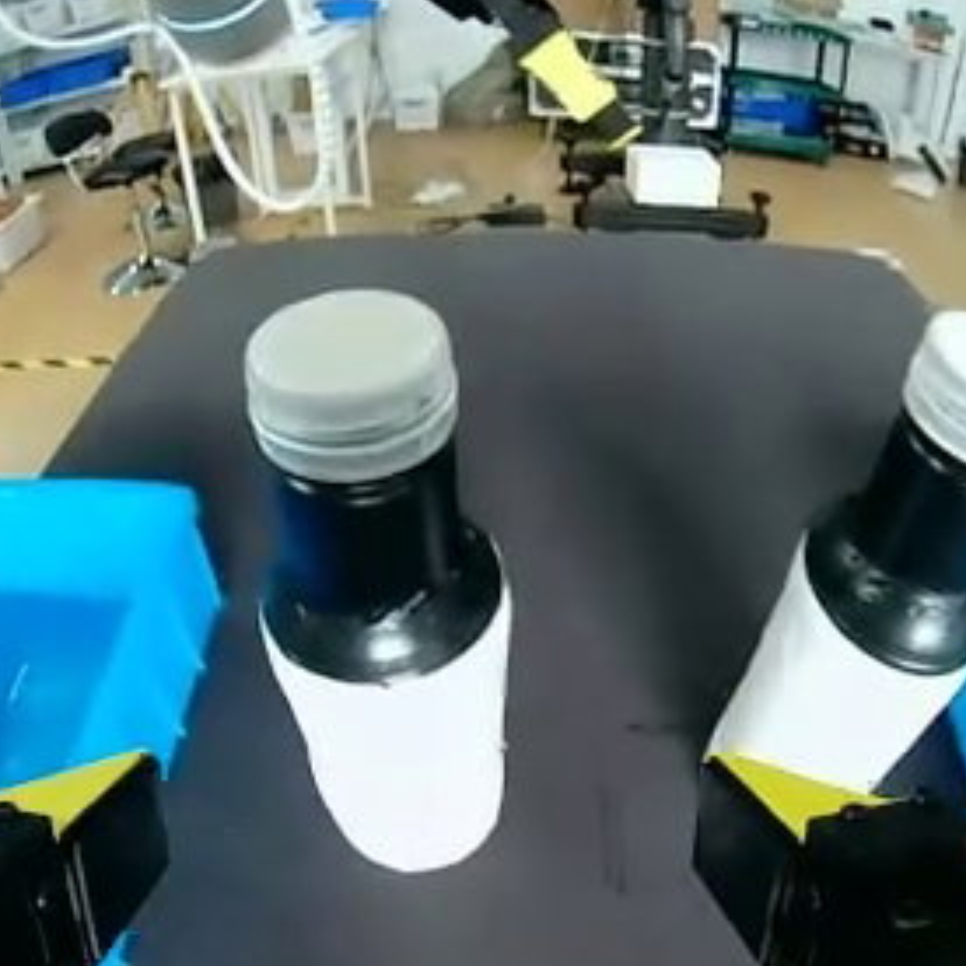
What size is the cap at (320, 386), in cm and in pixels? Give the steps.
Real size ≈ 3.8 cm
Endpoints: (246, 386), (456, 386)
Size in pixels = 456 - 246 = 210 px
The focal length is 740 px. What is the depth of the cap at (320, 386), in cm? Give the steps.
Distance = focal length * real size / size in pixels = 740 * 3.8 / 210 = 13.4 cm
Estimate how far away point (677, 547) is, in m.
0.36
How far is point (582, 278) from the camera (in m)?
0.57
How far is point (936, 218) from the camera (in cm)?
270.9
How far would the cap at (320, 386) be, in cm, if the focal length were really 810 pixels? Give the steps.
Distance = focal length * real size / size in pixels = 810 * 3.8 / 210 = 14.7 cm
